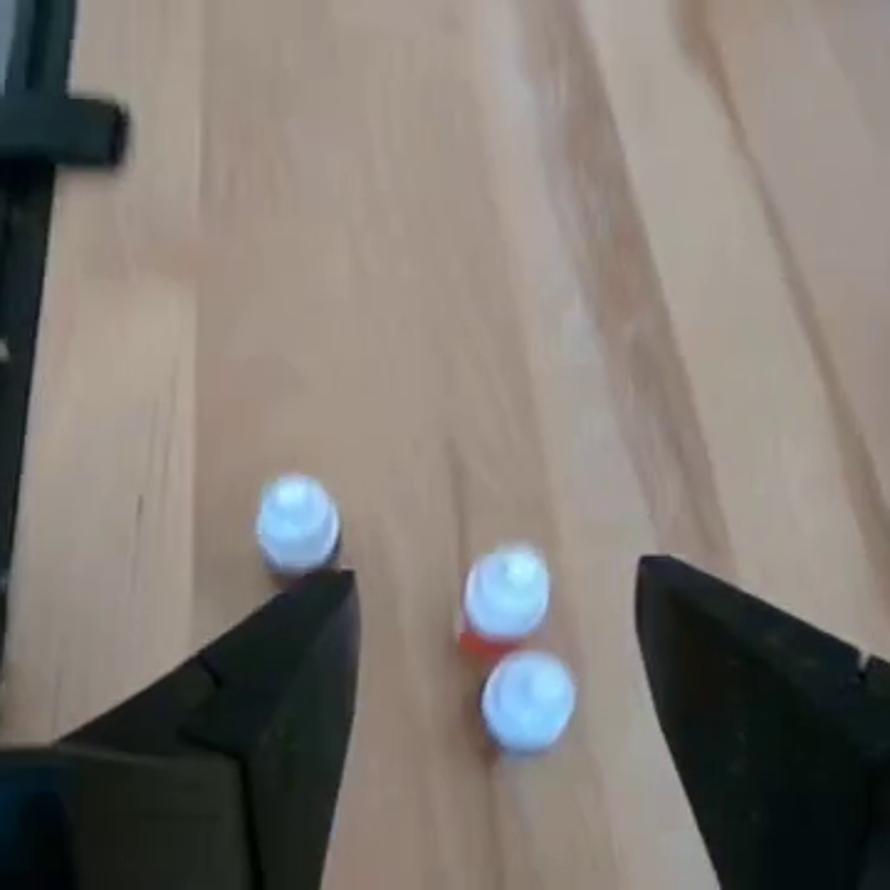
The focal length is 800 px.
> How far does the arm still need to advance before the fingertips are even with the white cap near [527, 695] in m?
0.035
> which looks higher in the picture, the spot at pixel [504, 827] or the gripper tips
the gripper tips
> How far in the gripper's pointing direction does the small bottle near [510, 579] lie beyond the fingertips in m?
0.045
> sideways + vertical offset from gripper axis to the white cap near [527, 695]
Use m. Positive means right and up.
[0.010, -0.045]
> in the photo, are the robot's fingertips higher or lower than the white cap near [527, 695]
higher
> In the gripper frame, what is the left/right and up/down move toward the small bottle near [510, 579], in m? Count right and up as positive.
[0.007, -0.025]
